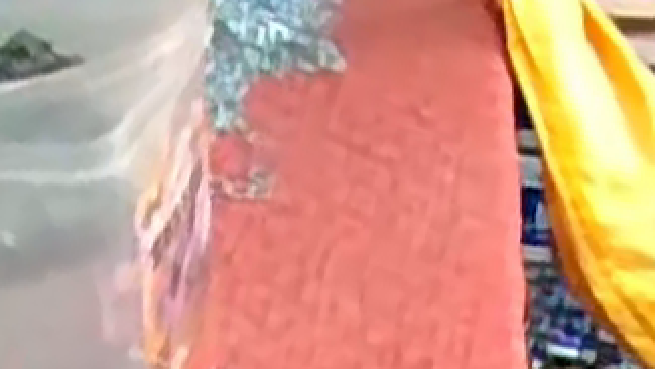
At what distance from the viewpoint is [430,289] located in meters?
0.716

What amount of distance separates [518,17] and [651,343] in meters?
0.216

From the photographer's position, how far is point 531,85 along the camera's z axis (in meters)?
0.959

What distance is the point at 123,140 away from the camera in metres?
0.498

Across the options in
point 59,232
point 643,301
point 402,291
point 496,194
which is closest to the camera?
point 59,232

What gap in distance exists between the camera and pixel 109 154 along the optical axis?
0.495m

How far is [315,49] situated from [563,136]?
16.2cm

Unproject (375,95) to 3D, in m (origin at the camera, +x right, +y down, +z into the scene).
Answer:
(0.028, -0.051, 0.903)

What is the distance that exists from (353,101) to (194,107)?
1.100ft

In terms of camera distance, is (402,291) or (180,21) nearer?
(180,21)

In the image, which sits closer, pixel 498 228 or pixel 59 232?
pixel 59 232

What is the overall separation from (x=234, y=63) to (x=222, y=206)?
16.6 centimetres

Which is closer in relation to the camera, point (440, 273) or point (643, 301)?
point (440, 273)

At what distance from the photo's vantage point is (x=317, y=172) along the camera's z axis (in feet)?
2.695

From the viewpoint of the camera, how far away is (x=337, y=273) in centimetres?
72.7

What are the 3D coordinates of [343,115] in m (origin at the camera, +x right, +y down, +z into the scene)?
(0.009, -0.039, 0.888)

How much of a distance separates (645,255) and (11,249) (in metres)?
0.534

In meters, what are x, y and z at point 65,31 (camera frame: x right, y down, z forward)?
(-0.098, -0.057, 0.593)

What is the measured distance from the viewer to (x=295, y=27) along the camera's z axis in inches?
38.88

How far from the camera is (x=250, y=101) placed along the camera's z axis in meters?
0.889

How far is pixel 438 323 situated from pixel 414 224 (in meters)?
0.097

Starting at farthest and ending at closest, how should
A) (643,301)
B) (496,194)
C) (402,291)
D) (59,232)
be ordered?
1. (643,301)
2. (496,194)
3. (402,291)
4. (59,232)

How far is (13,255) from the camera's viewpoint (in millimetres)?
520
